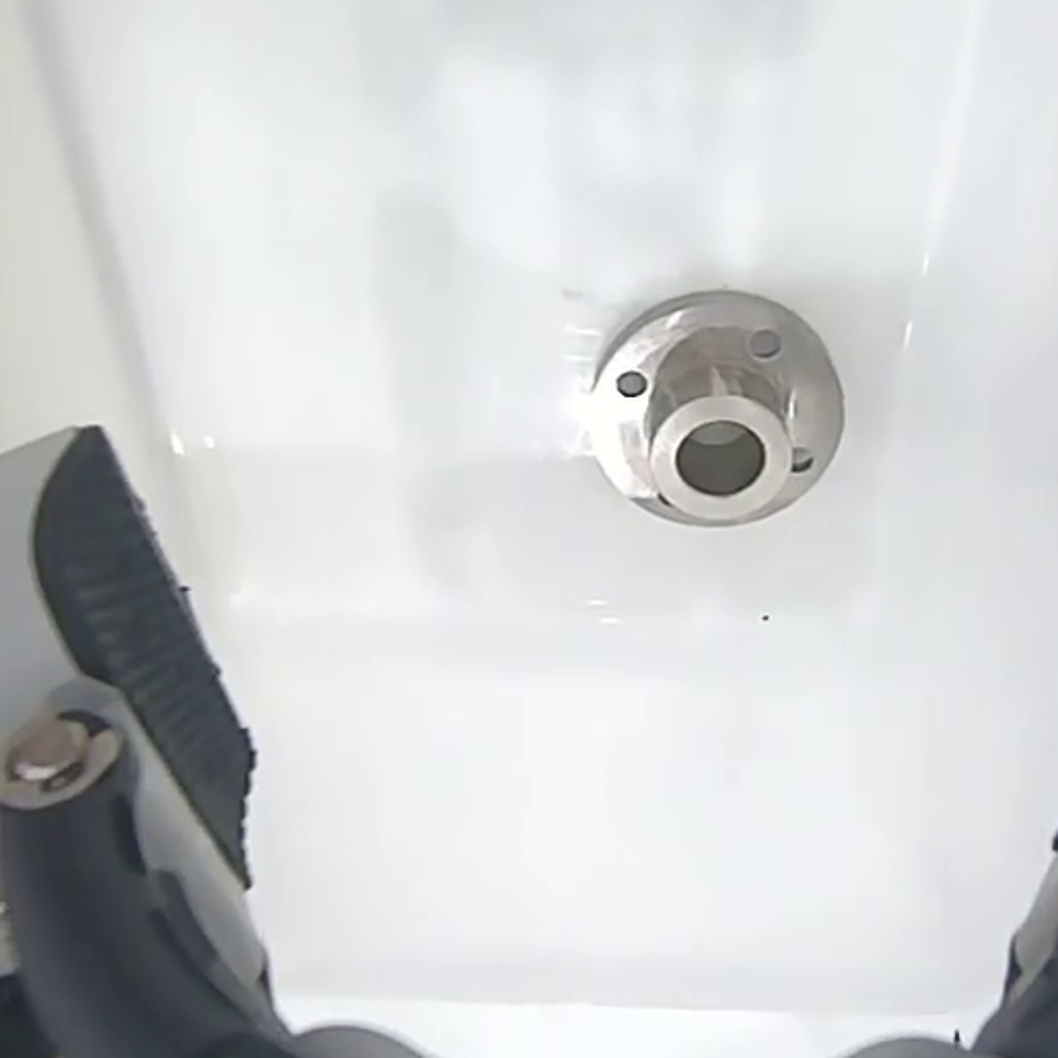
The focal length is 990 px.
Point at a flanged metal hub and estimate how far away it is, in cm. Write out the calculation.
Position in the image: (715, 400)
Endpoints: (590, 420), (840, 397)
Size in pixels = sqrt((840 - 590)**2 + (420 - 397)**2) = 251 px
Physical size ~ 5.5 cm
Depth = focal length * physical size / size in pixels = 990 * 5.5 / 251 = 21.7 cm
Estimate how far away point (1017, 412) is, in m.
0.225
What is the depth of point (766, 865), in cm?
31.6
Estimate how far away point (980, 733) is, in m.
0.280
